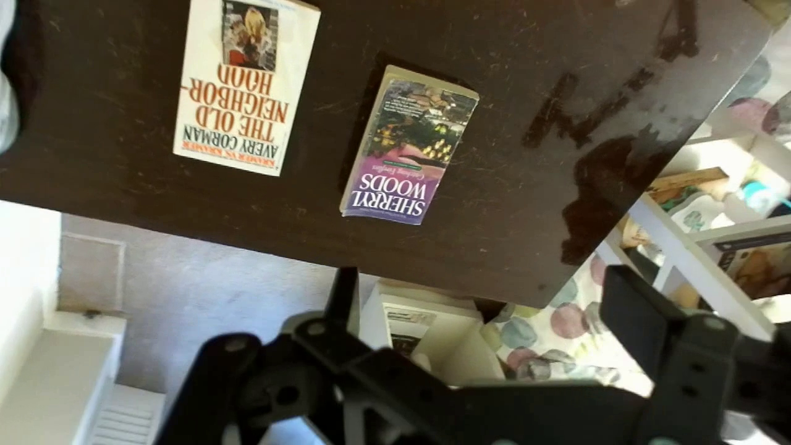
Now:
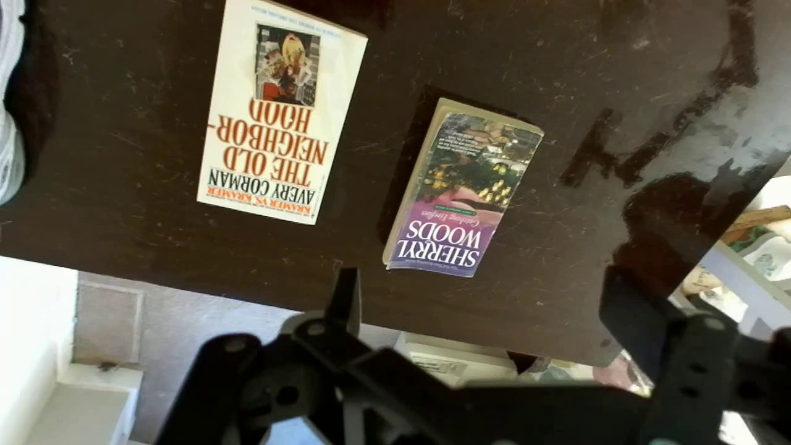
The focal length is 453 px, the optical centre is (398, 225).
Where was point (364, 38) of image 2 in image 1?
[318, 11]
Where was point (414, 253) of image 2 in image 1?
[367, 203]
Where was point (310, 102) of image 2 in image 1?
[271, 68]
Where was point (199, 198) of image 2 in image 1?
[175, 151]
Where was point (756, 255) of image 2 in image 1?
[685, 212]
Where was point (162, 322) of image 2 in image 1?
[145, 273]
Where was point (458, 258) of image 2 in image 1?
[407, 208]
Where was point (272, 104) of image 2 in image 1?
[237, 68]
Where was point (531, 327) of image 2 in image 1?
[476, 271]
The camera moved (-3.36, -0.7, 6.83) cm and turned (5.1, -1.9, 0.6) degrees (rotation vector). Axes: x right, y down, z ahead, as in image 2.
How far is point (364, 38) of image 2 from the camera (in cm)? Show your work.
Match in image 1: (318, 11)
Lens distortion: small
With the camera's turn undone = (318, 11) rotated by (-5.1, 1.9, -0.6) degrees = (334, 60)
Parallax in x = 334 - 364 = -30 px
Pixels from centre = 334 - 398 = -64 px
Depth = (focal length * move right - pixels from centre * move ahead) / parallax = (453 * (-3.36) - (-64) * 6.83) / (-30) = (-1522.08 - (-437.12)) / (-30) = -1084.96 / (-30) = 36.2 cm
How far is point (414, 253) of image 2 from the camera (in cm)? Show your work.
Match in image 1: (367, 203)
Lens distortion: small
With the camera's turn undone = (367, 203) rotated by (-5.1, 1.9, -0.6) degrees = (382, 244)
Parallax in x = 382 - 414 = -32 px
Pixels from centre = 382 - 398 = -16 px
Depth = (focal length * move right - pixels from centre * move ahead) / parallax = (453 * (-3.36) - (-16) * 6.83) / (-32) = (-1522.08 - (-109.28)) / (-32) = -1412.8 / (-32) = 44.1 cm
